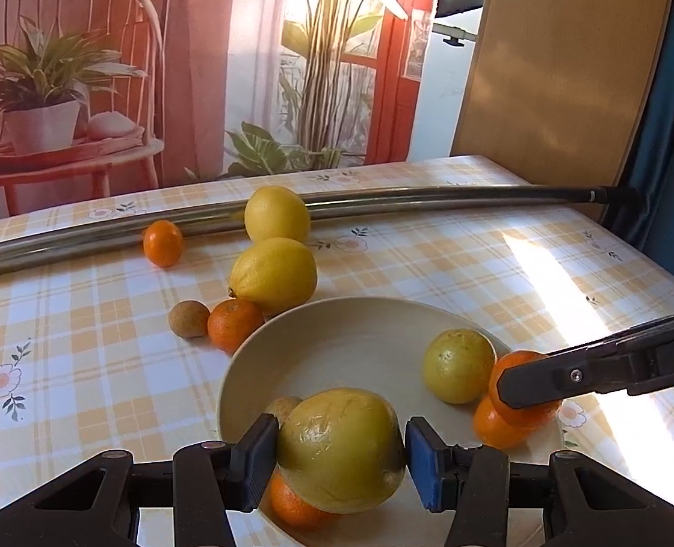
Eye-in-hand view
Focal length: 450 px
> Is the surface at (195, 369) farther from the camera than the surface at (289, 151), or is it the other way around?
surface at (289, 151)
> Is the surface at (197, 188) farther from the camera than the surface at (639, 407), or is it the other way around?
surface at (197, 188)
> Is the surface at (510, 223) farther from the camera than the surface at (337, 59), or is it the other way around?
surface at (337, 59)
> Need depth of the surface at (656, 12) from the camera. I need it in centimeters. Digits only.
51.0
